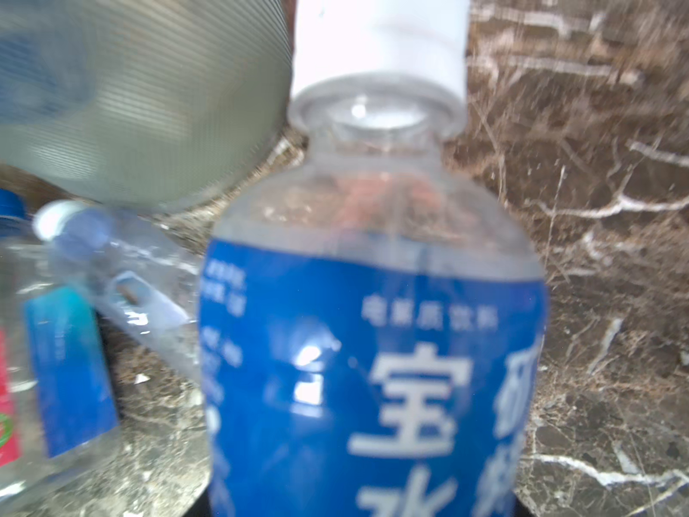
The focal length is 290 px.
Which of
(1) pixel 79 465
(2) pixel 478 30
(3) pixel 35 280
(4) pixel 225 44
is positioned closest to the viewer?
(4) pixel 225 44

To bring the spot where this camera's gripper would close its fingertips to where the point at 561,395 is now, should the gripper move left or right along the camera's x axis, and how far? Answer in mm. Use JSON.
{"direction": "right", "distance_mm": 139}

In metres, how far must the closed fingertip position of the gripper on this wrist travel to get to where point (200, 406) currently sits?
0.15

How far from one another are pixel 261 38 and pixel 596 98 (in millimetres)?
254

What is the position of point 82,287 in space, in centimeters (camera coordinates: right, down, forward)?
(-14.9, 1.6, 17.0)

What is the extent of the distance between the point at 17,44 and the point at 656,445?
37.0 centimetres

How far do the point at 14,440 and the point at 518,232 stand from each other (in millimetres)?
305

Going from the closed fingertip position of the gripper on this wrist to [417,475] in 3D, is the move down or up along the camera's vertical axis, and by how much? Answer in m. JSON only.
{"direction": "up", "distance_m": 0.016}

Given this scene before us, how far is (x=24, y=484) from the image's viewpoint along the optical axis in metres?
0.14

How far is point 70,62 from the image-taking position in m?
0.12

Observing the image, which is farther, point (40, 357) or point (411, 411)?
point (40, 357)

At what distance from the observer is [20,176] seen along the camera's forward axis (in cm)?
24.5

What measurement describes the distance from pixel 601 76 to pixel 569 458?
0.27m

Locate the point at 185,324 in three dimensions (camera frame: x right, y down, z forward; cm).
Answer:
(-8.3, 3.3, 15.4)

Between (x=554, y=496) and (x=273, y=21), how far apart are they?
0.32 meters

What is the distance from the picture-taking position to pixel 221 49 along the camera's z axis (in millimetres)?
158

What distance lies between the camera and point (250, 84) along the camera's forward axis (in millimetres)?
185

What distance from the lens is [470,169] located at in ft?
0.72

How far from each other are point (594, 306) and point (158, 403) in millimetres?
304

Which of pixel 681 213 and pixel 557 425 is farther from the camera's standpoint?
pixel 681 213

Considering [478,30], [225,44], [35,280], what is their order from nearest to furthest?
[225,44] → [35,280] → [478,30]

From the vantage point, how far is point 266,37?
182 mm

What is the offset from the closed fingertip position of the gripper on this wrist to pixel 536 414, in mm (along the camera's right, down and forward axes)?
(122, 41, 87)

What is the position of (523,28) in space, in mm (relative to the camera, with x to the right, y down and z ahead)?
(152, -182, 245)

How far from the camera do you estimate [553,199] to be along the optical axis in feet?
0.69

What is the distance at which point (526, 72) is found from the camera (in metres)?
0.24

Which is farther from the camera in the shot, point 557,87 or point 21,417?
point 557,87
